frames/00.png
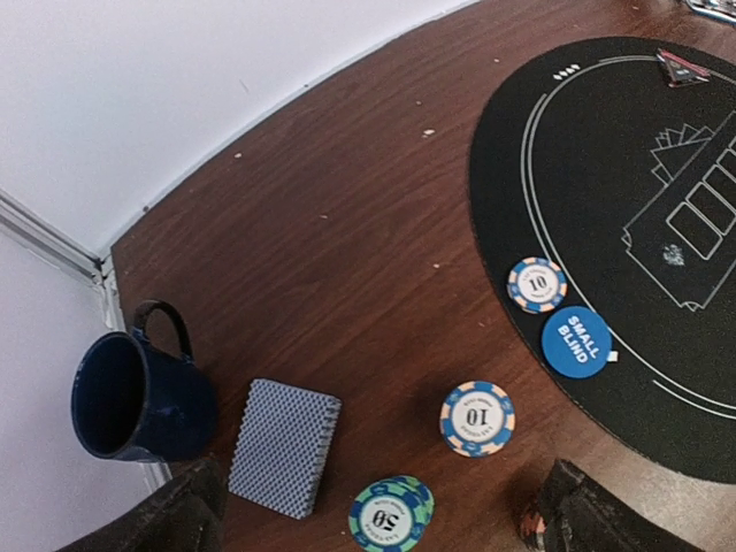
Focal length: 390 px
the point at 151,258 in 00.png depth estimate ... 37.3 centimetres.
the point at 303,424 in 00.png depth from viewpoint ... 24.1 centimetres.
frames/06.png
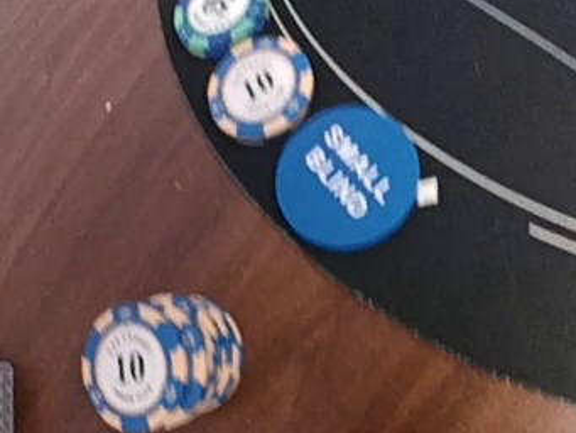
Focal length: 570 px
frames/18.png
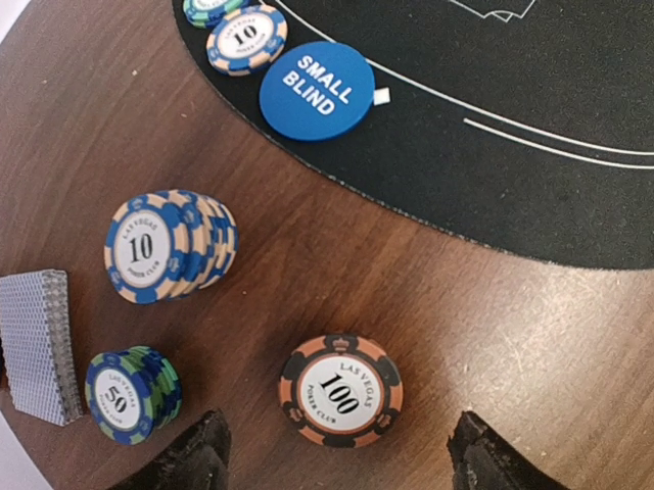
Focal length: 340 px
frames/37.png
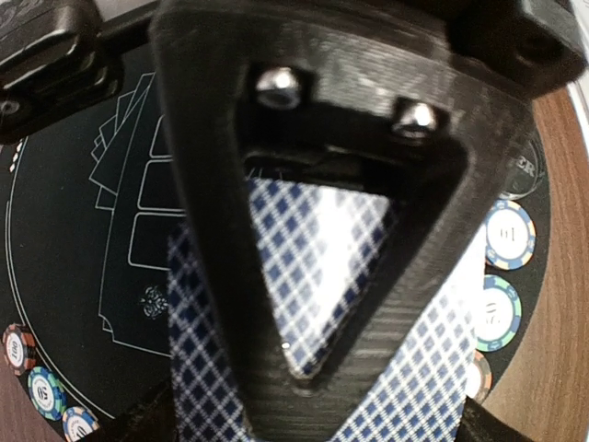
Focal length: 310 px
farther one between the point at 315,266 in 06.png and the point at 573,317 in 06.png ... The point at 315,266 in 06.png.
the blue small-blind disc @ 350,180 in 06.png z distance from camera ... 18.5 centimetres.
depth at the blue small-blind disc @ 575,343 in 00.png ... 22.9 centimetres.
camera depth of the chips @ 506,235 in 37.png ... 14.8 centimetres.
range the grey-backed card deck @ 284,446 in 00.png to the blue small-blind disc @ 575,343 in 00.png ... 20.3 centimetres.
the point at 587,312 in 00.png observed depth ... 23.5 centimetres.
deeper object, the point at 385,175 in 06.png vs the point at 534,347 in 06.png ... The point at 385,175 in 06.png.
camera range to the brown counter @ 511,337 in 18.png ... 11.8 centimetres.
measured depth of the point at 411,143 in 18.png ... 12.6 centimetres.
